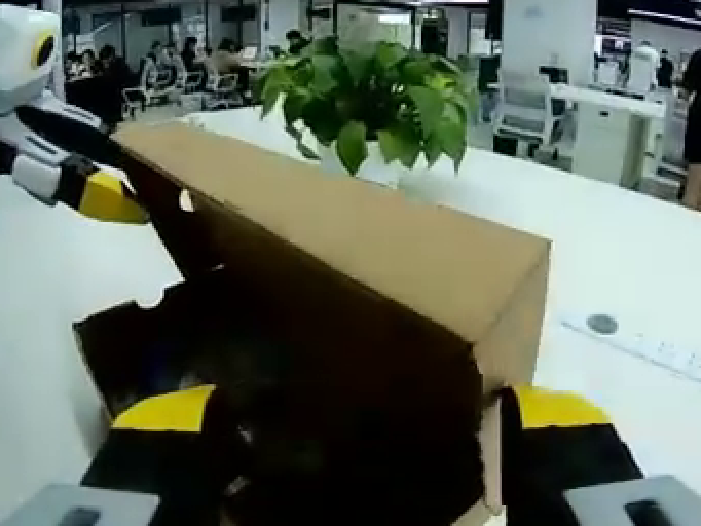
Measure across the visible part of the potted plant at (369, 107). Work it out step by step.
Physical span ~ 35.0 cm
Edge pixels: (258, 82), (466, 129)
Span in pixels = sqrt((466 - 258)**2 + (129 - 82)**2) = 213 px
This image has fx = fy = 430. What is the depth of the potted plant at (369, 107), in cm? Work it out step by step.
Distance from the camera = focal length * physical span / span in pixels = 430 * 35.0 / 213 = 70.7 cm
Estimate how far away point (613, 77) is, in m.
4.63
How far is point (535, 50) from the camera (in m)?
5.07
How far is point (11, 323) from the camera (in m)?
0.39
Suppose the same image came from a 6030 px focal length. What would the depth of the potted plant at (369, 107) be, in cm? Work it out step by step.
Distance from the camera = focal length * physical span / span in pixels = 6030 * 35.0 / 213 = 990.8 cm
